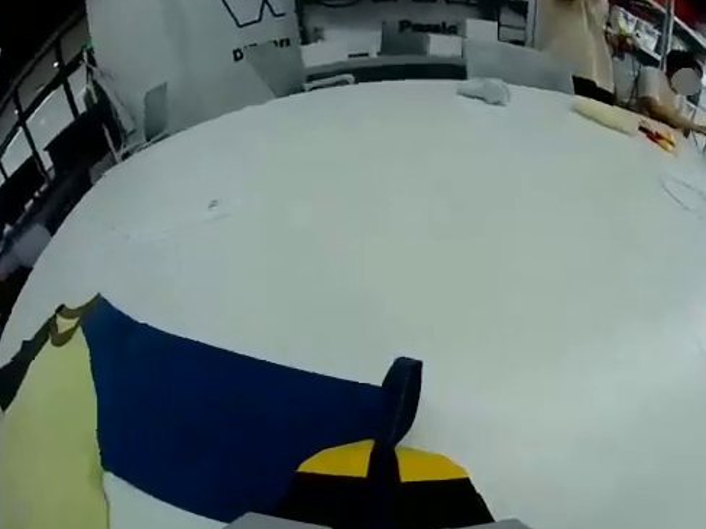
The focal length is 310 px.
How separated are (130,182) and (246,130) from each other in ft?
1.012

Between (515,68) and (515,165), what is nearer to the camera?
(515,165)

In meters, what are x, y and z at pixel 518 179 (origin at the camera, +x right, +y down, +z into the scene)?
(0.195, -0.108, 0.319)

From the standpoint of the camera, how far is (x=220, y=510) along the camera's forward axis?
0.120m

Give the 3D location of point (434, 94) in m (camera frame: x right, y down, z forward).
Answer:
(0.182, -0.410, 0.624)

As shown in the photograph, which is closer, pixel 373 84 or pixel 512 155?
pixel 512 155

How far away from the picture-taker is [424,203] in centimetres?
30.0

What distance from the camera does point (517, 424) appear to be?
14.0 cm

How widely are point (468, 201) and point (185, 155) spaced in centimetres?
59.5

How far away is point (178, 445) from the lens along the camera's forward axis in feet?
0.490

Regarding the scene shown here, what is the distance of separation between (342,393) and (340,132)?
1.417 feet

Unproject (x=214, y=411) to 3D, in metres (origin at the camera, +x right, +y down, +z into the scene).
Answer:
(-0.092, 0.092, 0.167)

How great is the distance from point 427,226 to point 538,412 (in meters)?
0.185

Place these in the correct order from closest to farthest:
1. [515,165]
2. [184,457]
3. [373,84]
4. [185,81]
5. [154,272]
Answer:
[184,457] → [154,272] → [515,165] → [373,84] → [185,81]

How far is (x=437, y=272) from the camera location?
23.2 cm

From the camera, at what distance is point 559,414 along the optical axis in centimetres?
13.7

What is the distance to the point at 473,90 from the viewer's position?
581 mm

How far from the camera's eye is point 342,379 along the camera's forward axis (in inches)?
7.08

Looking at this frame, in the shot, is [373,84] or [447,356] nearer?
[447,356]

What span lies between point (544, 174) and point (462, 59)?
5.810 ft

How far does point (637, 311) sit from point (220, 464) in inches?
13.20

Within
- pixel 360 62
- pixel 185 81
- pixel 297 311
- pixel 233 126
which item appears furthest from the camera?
pixel 185 81

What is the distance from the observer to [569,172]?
0.332 m
